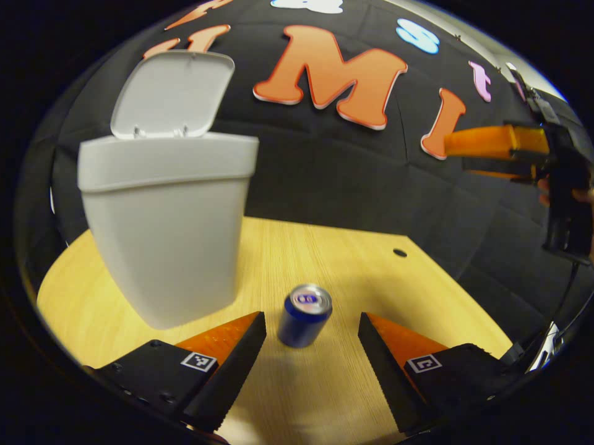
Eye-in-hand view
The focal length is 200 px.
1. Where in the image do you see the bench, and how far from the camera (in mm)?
(343,259), 543 millimetres
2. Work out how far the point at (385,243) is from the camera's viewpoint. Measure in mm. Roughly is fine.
671
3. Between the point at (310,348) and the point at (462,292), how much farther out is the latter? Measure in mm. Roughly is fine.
204
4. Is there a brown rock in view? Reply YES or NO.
NO
